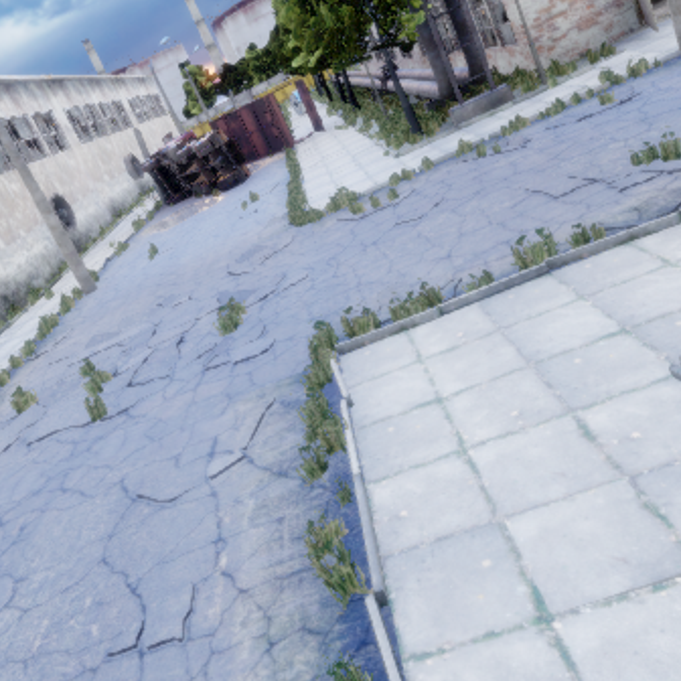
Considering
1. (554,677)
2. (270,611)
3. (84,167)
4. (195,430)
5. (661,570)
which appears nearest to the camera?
(554,677)

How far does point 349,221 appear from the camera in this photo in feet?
51.7

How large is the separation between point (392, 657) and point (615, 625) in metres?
1.39

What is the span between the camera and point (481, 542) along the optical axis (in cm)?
552

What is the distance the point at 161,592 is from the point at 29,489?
4.34 metres

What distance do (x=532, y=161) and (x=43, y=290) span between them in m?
20.5

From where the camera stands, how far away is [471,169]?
1546 cm

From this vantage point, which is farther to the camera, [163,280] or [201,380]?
[163,280]

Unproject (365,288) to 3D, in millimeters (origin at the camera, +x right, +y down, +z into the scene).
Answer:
(347, -940, 11343)

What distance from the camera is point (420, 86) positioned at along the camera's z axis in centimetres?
2373

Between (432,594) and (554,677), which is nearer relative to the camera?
(554,677)

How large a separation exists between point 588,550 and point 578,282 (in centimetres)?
434

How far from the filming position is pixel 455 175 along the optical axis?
15569mm

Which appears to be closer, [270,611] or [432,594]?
[432,594]

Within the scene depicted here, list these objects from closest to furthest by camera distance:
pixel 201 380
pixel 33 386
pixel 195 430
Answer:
1. pixel 195 430
2. pixel 201 380
3. pixel 33 386

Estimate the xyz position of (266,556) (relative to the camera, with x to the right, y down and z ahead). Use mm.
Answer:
(-745, 1975, 6248)

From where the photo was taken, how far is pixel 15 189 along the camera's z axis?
28.0 m

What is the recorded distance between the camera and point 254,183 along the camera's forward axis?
28.7m

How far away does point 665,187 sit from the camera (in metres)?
10.2

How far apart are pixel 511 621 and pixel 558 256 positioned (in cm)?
556

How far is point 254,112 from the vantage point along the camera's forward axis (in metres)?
34.7

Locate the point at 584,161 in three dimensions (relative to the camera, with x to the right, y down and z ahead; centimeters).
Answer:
(437, -339, 1269)

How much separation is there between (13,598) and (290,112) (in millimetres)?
60868
